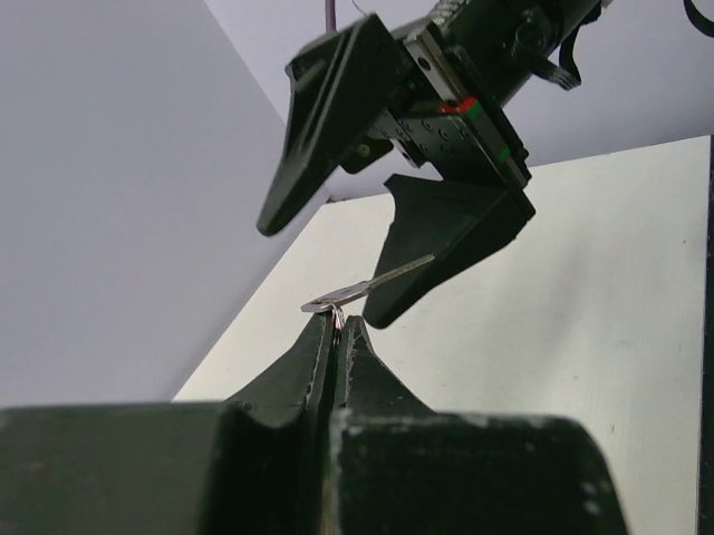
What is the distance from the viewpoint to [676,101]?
578mm

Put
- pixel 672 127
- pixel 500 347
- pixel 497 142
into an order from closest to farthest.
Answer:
pixel 497 142, pixel 500 347, pixel 672 127

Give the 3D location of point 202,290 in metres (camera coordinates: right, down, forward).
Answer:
(-0.279, 0.033, 0.803)

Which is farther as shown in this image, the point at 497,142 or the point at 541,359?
the point at 541,359

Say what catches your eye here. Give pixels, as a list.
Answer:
- slim silver key (368, 288)
- thin wire keyring (336, 315)

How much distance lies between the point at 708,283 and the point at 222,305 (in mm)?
725

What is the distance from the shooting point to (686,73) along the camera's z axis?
21.74 inches

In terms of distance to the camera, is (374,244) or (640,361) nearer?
(640,361)

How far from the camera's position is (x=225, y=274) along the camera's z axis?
0.84 m

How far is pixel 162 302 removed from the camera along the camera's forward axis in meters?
0.75

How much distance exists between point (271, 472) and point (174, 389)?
0.79m

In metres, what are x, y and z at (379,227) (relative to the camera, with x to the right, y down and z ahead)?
(0.046, -0.081, 0.799)

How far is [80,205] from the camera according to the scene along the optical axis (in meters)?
0.65

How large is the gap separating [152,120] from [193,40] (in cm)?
18.4

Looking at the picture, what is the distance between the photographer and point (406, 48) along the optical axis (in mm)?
163

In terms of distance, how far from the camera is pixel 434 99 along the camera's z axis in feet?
0.60

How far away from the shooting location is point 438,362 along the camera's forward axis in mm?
505

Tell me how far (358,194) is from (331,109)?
860 mm
